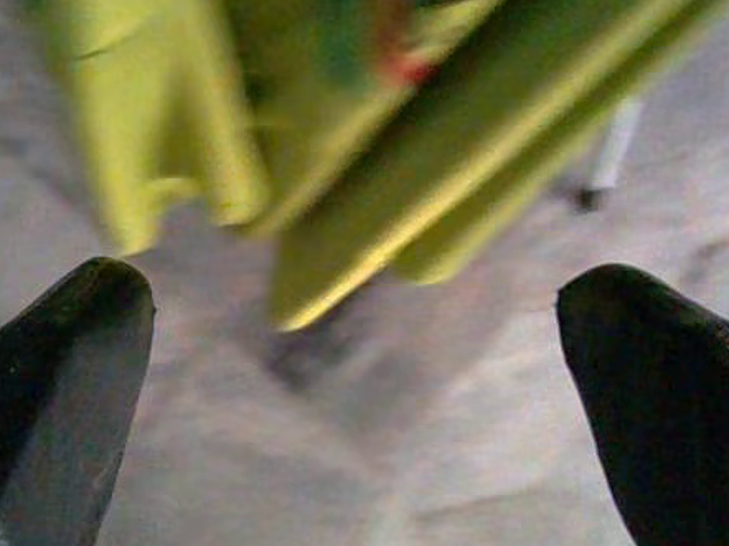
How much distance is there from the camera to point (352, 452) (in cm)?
72.1

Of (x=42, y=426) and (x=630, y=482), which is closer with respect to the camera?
(x=42, y=426)

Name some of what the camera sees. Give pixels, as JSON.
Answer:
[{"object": "garment", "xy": [444, 159]}]

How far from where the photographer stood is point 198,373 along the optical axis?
0.689m

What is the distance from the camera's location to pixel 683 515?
0.074 metres

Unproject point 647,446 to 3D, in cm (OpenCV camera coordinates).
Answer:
(3.3, 2.0, 8.0)

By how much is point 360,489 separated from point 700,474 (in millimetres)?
681

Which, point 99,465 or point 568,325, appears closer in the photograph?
point 99,465

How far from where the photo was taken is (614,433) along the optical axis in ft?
0.290

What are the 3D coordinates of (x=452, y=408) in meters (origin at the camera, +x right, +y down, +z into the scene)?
(0.097, 0.150, 0.757)

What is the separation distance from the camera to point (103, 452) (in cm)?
7.8

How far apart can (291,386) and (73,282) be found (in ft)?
2.092

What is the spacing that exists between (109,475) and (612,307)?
0.070m

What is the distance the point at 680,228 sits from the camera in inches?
33.46

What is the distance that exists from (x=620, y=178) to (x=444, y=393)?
1.137ft

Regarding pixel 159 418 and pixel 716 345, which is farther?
pixel 159 418

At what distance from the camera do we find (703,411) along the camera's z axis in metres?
0.072

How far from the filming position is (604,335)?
9.3 centimetres
